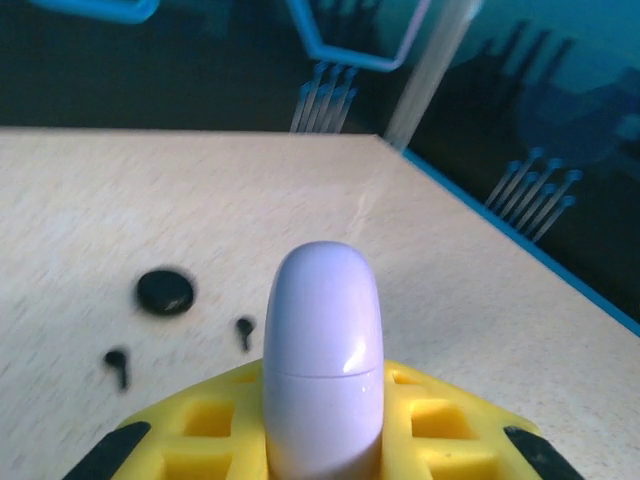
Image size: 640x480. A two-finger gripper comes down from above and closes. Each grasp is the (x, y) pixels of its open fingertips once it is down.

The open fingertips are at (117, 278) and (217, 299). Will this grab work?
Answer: Yes

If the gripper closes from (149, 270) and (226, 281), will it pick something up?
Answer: No

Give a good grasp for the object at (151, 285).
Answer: [[120, 294], [206, 301]]

